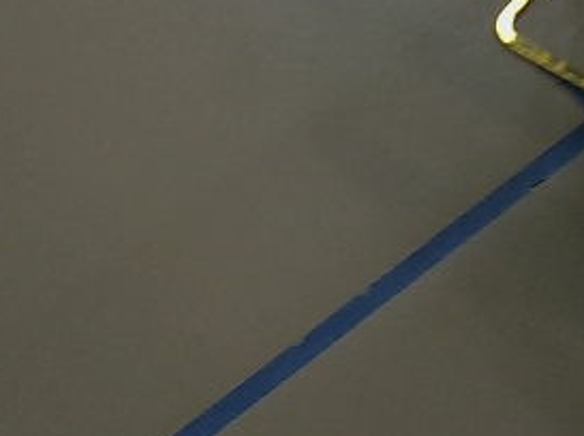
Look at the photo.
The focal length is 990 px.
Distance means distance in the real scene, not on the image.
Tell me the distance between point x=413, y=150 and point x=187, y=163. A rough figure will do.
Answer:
About 0.10 meters.
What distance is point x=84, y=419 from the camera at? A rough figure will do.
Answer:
About 0.38 meters.
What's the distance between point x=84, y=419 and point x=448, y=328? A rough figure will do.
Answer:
About 0.15 meters.
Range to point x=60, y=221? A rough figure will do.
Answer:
About 0.43 meters.
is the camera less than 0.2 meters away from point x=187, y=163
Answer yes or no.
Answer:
No.
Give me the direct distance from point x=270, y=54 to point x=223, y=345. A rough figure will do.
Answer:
About 0.14 meters.
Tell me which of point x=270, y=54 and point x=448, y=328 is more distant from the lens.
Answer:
Point x=270, y=54.
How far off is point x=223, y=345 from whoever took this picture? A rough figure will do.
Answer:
About 0.39 meters.
